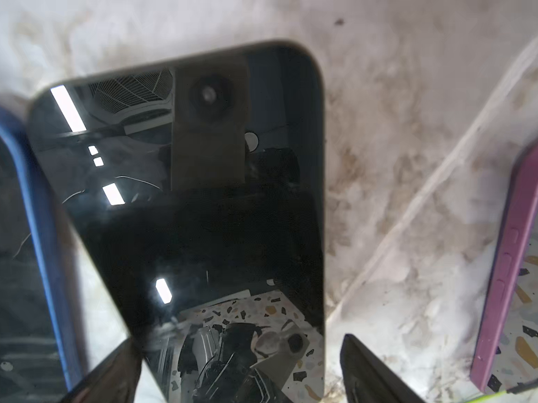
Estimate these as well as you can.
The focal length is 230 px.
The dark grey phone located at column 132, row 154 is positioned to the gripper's left.
